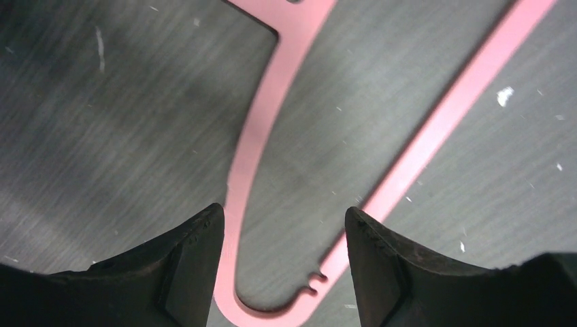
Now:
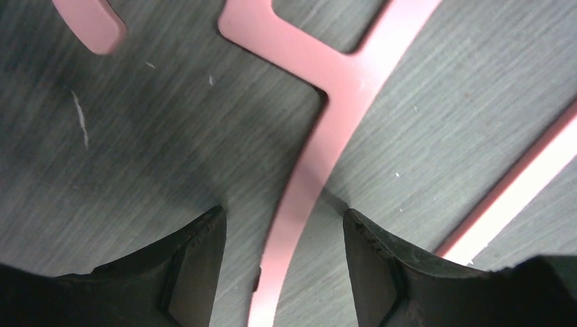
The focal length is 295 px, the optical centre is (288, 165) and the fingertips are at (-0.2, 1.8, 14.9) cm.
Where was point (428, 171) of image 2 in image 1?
[364, 108]
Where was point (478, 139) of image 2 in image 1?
[403, 81]
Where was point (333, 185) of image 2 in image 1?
[287, 115]
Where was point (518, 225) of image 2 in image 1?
[444, 164]
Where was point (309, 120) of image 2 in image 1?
[266, 55]
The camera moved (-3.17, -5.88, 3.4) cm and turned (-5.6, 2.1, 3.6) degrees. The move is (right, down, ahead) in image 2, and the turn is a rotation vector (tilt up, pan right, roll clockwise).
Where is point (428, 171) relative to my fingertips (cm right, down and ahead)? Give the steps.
Match in image 1: (364, 108)
Lens distortion: small
With the camera's turn undone = (364, 108) rotated by (5.6, -2.1, -3.6) degrees = (350, 74)
Disparity in y = 74 − 171 = -97 px
Pixels from centre = 74 − 165 = -91 px
Depth = (focal length × move down − pixels from centre × move ahead) / disparity = (295 × (-5.88) − (-91) × 3.4) / (-97) = (-1734.6 − (-309.4)) / (-97) = -1425.2 / (-97) = 14.7 cm
Right of the camera = (x − centre x) × depth / focal length = (428 − 288) × 14.7 / 295 = 7.0 cm
Down from the camera = (y − centre y) × depth / focal length = (171 − 165) × 14.7 / 295 = 0.3 cm
Offset = (right, down, depth) − fingertips = (7.0, 0.3, 14.7) − (-0.2, 1.8, 14.9) = (7.2, -1.5, -0.2) cm
Between the fingers? no
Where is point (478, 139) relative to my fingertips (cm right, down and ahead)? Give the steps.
Match in image 1: (403, 81)
Lens distortion: small
With the camera's turn undone = (403, 81) rotated by (5.6, -2.1, -3.6) degrees = (388, 43)
Disparity in y = 43 − 139 = -96 px
Pixels from centre = 43 − 165 = -122 px
Depth = (focal length × move down − pixels from centre × move ahead) / disparity = (295 × (-5.88) − (-122) × 3.4) / (-96) = (-1734.6 − (-414.8)) / (-96) = -1319.8 / (-96) = 13.7 cm
Right of the camera = (x − centre x) × depth / focal length = (478 − 288) × 13.7 / 295 = 8.8 cm
Down from the camera = (y − centre y) × depth / focal length = (139 − 165) × 13.7 / 295 = -1.2 cm
Offset = (right, down, depth) − fingertips = (8.8, -1.2, 13.7) − (-0.2, 1.8, 14.9) = (9.0, -3.0, -1.2) cm
Between the fingers? no
